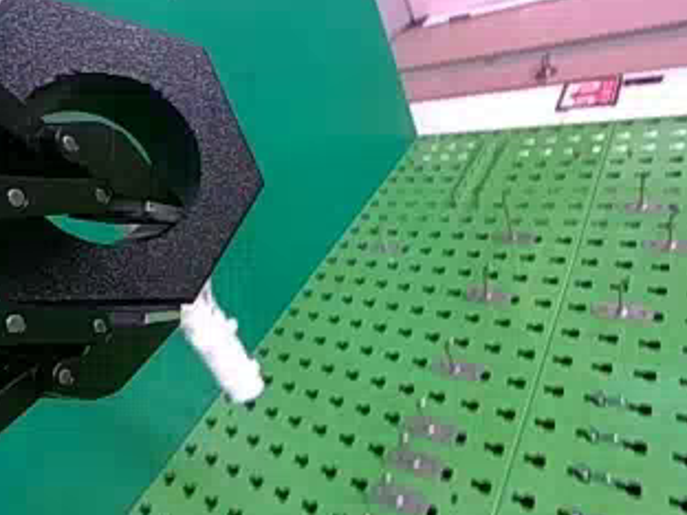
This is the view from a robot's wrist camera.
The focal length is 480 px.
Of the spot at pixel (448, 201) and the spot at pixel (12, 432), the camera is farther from the spot at pixel (448, 201).
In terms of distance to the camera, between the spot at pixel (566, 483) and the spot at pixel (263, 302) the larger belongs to the spot at pixel (263, 302).
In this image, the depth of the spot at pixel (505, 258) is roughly 836 millimetres.
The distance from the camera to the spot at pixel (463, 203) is 1000 millimetres.
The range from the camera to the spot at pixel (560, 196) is 897 millimetres.
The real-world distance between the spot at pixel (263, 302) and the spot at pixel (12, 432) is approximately 419 millimetres.
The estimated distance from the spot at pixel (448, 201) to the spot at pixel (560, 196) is 232 millimetres.
